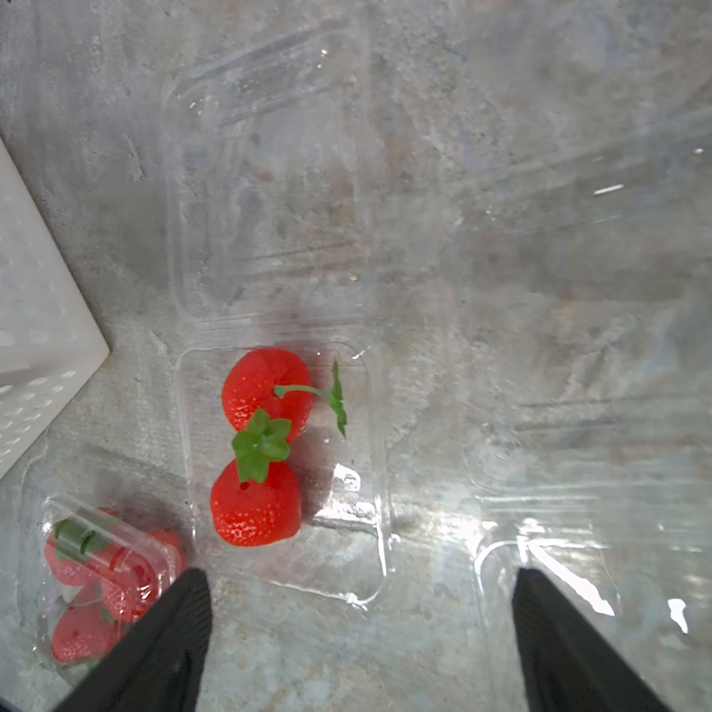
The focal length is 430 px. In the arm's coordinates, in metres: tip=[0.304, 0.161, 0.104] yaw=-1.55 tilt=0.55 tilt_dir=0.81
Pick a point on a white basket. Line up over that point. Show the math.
White basket: at (6, 332)
Going straight down, the gripper lands at: (461, 456)
Offset right in the picture: about -0.209 m
Offset up in the picture: about 0.044 m
Picture right, in the arm's axes = (cos(yaw), sin(yaw)) = (cos(-1.55), sin(-1.55)) = (0.021, -1.000)
Picture up, in the arm's axes = (-sin(yaw), cos(yaw)) = (1.000, 0.021)
Move = offset right * picture right + offset up * picture up = -0.209 * (0.021, -1.000) + 0.044 * (1.000, 0.021) = (0.040, 0.210) m
New position = tip + move = (0.304, 0.161) + (0.040, 0.210) = (0.344, 0.371) m
Length of the move = sqrt(0.040^2 + 0.210^2) = 0.214 m
Already lined up (within 0.02 m)? 0.214 >= 0.02, so no
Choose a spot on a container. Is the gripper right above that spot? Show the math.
Container: at (269, 143)
Going straight down, the gripper lands at: (461, 456)
Offset right in the picture: about -0.091 m
Offset up in the picture: about 0.127 m
Picture right, in the arm's axes = (cos(yaw), sin(yaw)) = (cos(-1.55), sin(-1.55)) = (0.021, -1.000)
Picture up, in the arm's axes = (-sin(yaw), cos(yaw)) = (1.000, 0.021)
Move = offset right * picture right + offset up * picture up = -0.091 * (0.021, -1.000) + 0.127 * (1.000, 0.021) = (0.125, 0.094) m
New position = tip + move = (0.304, 0.161) + (0.125, 0.094) = (0.429, 0.255) m
Length of the move = sqrt(0.125^2 + 0.094^2) = 0.156 m
Lined up (within 0.02 m)? 0.156 >= 0.02, so no
